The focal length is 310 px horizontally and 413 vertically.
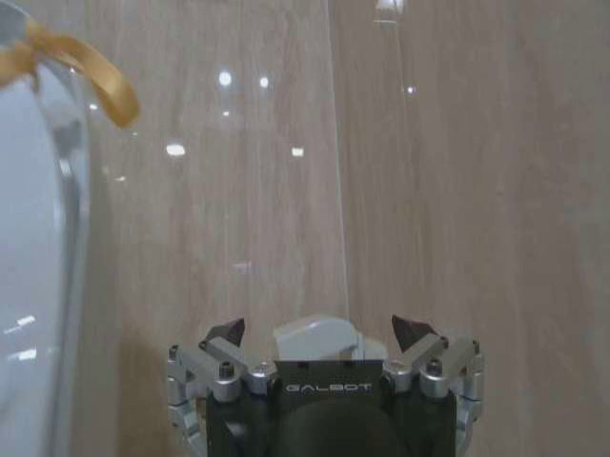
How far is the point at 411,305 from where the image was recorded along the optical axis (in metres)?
0.353

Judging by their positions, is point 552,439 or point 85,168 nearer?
point 552,439

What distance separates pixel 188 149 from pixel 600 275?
1.734ft

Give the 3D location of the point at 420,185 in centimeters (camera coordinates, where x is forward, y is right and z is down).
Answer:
(32.5, 12.2, -3.8)

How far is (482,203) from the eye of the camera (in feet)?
0.792

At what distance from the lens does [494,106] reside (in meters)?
0.225

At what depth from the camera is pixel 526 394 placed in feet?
0.679

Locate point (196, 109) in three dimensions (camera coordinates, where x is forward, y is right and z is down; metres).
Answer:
(0.545, -0.195, -0.165)

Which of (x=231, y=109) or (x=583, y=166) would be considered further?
(x=231, y=109)

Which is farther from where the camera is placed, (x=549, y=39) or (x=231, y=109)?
(x=231, y=109)

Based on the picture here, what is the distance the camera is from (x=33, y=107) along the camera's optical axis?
0.795 ft

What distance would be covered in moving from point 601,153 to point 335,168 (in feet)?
1.344

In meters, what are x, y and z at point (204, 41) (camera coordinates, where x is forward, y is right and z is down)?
(0.574, -0.191, -0.270)

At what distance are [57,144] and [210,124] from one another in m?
0.324

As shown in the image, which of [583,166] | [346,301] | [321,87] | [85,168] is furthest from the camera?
[321,87]

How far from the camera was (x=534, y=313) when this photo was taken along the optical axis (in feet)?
0.653

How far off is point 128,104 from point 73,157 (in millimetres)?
54

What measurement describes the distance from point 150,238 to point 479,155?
18.31 inches

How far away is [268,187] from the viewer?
53.0 centimetres

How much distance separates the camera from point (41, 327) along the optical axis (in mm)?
178

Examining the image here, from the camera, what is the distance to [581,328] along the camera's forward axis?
0.170m

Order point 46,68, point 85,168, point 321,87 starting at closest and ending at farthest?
point 85,168 → point 46,68 → point 321,87

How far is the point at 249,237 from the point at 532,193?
0.395 metres
